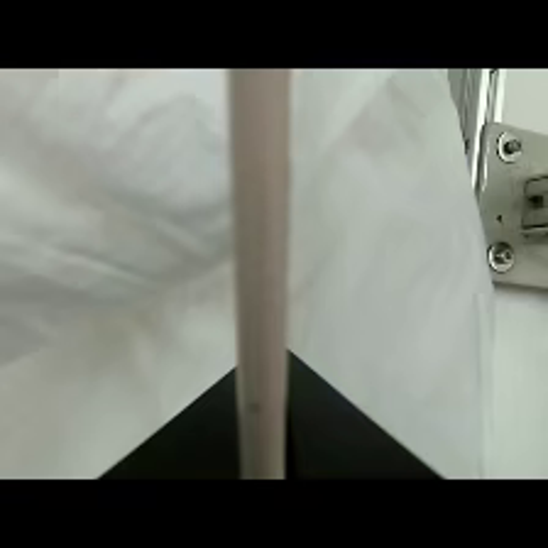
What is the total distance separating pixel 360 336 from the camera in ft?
1.06

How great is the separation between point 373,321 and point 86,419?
6.27 inches

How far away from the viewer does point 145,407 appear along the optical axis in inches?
11.91

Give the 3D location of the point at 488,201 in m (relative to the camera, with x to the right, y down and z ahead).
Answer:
(0.146, -0.051, 0.369)

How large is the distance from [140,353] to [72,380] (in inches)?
1.41

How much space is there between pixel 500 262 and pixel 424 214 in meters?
0.07

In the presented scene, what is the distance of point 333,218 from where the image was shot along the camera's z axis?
32.3 centimetres

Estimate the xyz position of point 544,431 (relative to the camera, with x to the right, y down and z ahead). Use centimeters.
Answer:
(19.5, 10.1, 39.8)

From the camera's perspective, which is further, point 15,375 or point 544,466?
point 544,466

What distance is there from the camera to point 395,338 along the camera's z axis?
0.33 m

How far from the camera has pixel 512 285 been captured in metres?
0.38

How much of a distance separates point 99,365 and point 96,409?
0.073ft

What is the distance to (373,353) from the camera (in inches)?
12.71

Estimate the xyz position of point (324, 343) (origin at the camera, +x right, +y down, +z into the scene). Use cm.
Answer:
(3.7, 3.3, 31.8)

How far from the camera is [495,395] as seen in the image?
38.6 centimetres

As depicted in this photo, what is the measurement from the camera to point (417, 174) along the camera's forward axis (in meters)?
0.34

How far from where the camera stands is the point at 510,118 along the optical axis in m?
0.38

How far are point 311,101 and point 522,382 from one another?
9.22 inches

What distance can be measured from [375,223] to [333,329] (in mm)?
64
